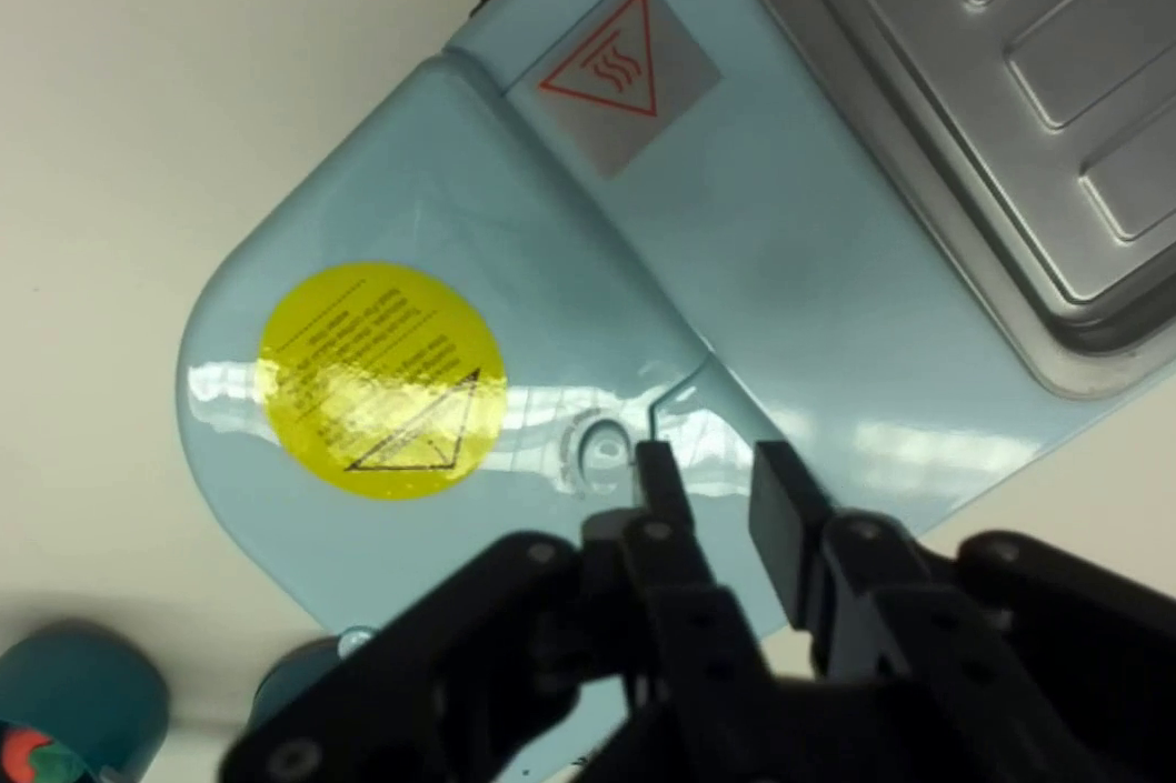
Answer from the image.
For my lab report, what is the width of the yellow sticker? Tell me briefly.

Roughly 2.6 in.

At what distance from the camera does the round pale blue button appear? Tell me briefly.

Roughly 8.4 in from the viewpoint.

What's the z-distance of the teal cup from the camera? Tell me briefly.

Roughly 18.4 in.

